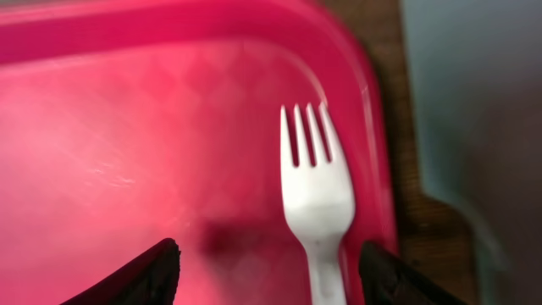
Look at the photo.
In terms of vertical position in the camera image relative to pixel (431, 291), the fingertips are further up.
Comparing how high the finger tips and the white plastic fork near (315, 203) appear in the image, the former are lower.
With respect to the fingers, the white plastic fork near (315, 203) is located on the right.
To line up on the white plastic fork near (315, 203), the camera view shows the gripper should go up.
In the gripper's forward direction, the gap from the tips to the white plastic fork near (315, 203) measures 1.2 cm.
